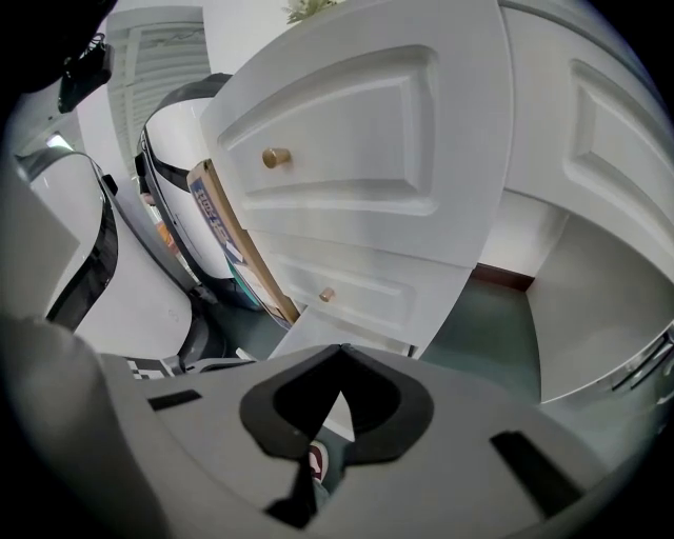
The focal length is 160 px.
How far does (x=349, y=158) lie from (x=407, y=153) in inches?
1.89

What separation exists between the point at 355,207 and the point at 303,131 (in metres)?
0.088

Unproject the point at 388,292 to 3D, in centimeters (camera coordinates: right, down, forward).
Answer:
(6.7, 3.3, 22.5)

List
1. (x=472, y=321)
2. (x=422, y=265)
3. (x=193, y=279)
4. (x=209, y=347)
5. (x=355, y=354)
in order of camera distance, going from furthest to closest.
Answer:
(x=193, y=279)
(x=472, y=321)
(x=209, y=347)
(x=422, y=265)
(x=355, y=354)

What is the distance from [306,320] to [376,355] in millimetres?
449

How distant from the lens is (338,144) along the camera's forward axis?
0.375ft

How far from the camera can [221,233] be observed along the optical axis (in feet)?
1.097

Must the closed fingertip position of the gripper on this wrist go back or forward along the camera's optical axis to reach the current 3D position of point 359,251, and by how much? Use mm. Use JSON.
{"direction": "forward", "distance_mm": 89}

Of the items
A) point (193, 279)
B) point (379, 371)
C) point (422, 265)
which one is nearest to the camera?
point (379, 371)

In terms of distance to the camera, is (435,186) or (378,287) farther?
(378,287)

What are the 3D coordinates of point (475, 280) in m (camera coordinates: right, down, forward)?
(0.717, 0.059, 0.711)

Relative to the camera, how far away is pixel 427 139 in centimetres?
8.5

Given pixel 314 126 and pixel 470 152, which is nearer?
pixel 470 152

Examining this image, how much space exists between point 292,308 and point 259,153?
457mm

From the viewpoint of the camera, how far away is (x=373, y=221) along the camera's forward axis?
0.490ft

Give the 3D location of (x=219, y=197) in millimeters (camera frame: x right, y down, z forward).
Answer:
(-238, -141, 250)

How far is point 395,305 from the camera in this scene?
0.776 ft

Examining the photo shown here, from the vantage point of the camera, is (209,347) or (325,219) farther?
(209,347)

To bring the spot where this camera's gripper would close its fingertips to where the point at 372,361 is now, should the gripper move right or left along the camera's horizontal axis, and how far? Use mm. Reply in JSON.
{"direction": "right", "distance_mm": 24}

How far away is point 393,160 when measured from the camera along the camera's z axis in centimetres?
10.5

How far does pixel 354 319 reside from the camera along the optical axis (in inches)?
13.03

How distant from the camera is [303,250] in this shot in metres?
0.252

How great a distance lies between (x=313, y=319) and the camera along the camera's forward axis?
18.62 inches

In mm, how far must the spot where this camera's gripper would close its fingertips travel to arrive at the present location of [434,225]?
126

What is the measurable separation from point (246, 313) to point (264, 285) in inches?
19.39

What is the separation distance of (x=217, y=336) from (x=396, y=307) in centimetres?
75.4

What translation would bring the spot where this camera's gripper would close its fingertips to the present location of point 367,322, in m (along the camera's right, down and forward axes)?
(0.058, 0.056, 0.209)
